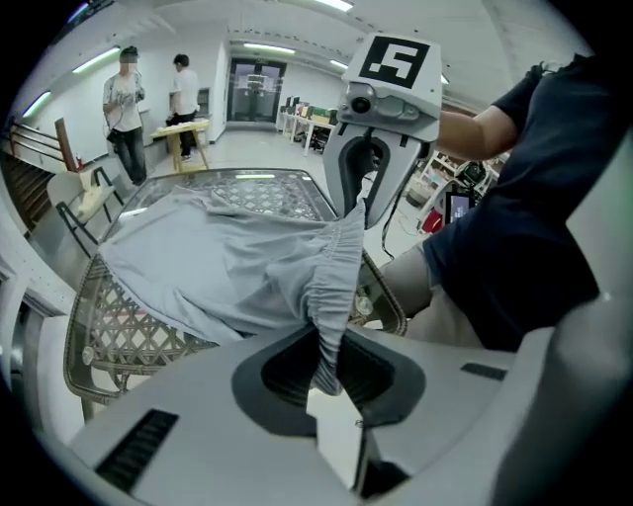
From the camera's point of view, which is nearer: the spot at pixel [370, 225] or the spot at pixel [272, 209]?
spot at pixel [370, 225]

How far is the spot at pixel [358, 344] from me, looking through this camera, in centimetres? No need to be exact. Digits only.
7

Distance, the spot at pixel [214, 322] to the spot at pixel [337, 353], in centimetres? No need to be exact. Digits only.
17

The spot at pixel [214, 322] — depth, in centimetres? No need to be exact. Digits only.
16

